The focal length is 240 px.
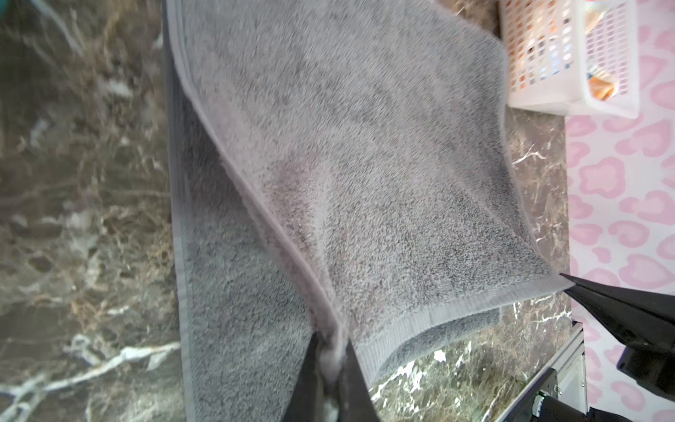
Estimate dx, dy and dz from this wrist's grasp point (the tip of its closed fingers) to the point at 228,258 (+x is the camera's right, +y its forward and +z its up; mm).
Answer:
(-74, 84, 17)

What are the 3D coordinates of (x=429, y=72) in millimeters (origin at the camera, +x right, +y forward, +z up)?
(112, 261, 142)

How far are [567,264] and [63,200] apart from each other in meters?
0.855

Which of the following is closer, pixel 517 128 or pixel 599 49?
pixel 517 128

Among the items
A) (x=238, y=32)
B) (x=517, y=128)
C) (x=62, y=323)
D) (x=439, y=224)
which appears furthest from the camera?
(x=517, y=128)

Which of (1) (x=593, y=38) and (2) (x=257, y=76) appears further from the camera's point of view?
(1) (x=593, y=38)

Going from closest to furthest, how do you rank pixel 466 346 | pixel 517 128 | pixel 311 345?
pixel 311 345
pixel 466 346
pixel 517 128

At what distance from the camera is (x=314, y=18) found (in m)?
0.194

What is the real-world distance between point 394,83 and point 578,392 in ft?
2.808

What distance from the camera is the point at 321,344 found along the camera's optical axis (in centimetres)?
8.5

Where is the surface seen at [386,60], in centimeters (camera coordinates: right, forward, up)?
(5.7, 22.9, 13.6)

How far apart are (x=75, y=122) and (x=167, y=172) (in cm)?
5.2

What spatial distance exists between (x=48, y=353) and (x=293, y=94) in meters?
0.215

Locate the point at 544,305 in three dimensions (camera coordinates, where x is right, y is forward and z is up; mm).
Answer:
(454, 495, -187)

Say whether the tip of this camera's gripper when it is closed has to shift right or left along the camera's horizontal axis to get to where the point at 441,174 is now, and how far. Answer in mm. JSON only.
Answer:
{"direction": "right", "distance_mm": 119}

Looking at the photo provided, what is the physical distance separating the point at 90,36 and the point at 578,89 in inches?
20.02

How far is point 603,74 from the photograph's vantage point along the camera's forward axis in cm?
48.8

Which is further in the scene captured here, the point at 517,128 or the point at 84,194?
the point at 517,128

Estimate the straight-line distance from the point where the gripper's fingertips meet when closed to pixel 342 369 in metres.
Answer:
0.023

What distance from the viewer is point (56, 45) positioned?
138mm

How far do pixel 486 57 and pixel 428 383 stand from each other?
41.7 cm

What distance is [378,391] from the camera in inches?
10.30

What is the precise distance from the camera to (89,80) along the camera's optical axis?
0.476 feet

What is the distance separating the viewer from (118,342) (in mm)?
151

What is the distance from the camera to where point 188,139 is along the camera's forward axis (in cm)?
16.9

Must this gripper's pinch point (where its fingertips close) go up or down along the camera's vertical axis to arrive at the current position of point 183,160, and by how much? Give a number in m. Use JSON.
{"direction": "up", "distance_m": 0.084}

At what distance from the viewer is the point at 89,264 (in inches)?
5.70
